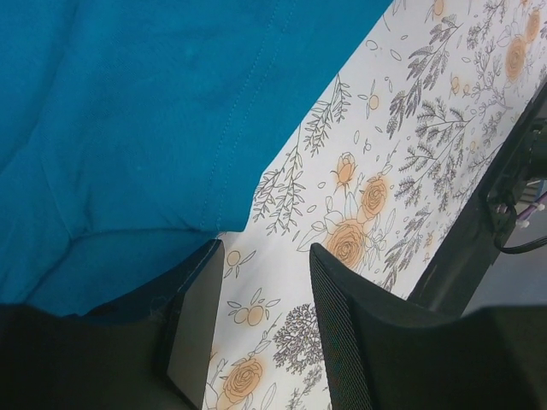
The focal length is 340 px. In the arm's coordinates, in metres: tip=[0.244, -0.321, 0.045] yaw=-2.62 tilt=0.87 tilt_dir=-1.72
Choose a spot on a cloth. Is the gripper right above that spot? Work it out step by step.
Cloth: at (149, 111)
Where the gripper would land: (230, 232)
Error right in the image: about -0.041 m
Error up in the image: about 0.058 m
Image right, in the arm's axes = (cos(yaw), sin(yaw)) = (cos(-2.62), sin(-2.62)) = (-0.867, -0.498)
Image up, in the arm's axes = (-sin(yaw), cos(yaw)) = (0.498, -0.867)
Move = error right * image right + error up * image up = -0.041 * (-0.867, -0.498) + 0.058 * (0.498, -0.867) = (0.064, -0.030) m
Target = tip + move = (0.244, -0.321) + (0.064, -0.030) = (0.308, -0.351) m
Distance to move = sqrt(0.064^2 + (-0.030)^2) = 0.071 m
Lined up (within 0.02 m)? 0.071 >= 0.02, so no
